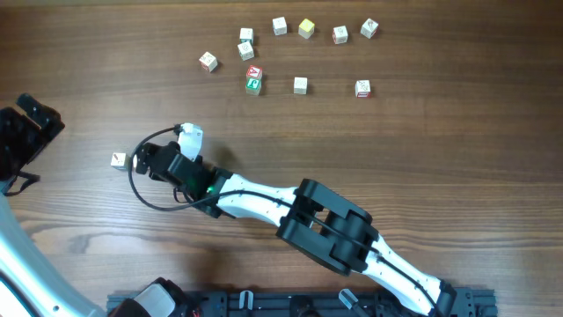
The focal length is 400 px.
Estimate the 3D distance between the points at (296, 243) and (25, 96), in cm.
41.1
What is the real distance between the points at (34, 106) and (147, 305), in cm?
31.6
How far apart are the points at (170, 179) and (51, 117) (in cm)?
22.6
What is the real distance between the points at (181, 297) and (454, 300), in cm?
47.8
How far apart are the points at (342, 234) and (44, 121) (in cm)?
43.3
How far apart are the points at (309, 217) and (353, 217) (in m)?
0.063
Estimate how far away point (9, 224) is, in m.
0.387
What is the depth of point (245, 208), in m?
0.625
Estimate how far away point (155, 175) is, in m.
0.805
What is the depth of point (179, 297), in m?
0.715
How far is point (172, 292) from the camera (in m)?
0.704
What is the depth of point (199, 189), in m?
0.731
